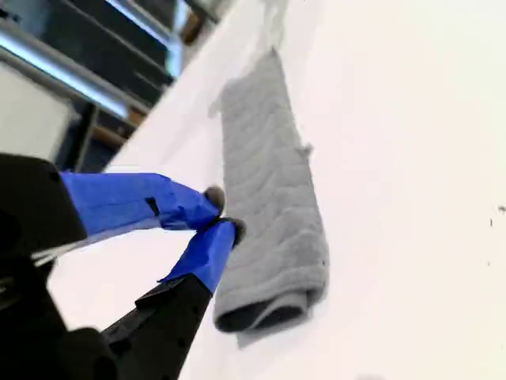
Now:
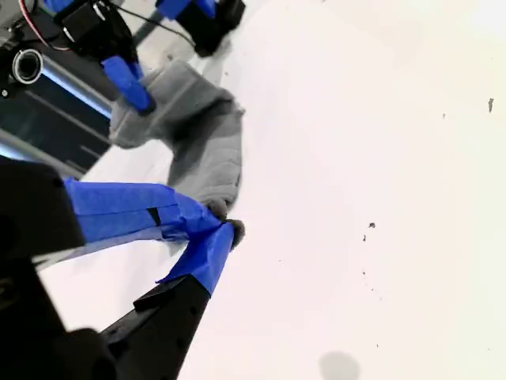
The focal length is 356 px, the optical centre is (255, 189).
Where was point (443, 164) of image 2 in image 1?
out of view
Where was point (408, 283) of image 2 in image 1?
out of view
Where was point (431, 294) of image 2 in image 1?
out of view
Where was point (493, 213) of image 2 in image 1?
out of view
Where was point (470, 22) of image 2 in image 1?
out of view
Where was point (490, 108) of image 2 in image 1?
out of view
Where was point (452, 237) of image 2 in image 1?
out of view
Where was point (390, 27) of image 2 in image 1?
out of view
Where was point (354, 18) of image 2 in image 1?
out of view
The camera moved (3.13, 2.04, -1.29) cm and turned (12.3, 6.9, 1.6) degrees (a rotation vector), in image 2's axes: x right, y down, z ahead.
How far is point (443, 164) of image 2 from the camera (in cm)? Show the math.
Same point in image 1: out of view, so can't triangulate
Estimated depth ≈ 20.0 cm
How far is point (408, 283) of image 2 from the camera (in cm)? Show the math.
Same point in image 1: out of view, so can't triangulate
Estimated depth ≈ 17.8 cm
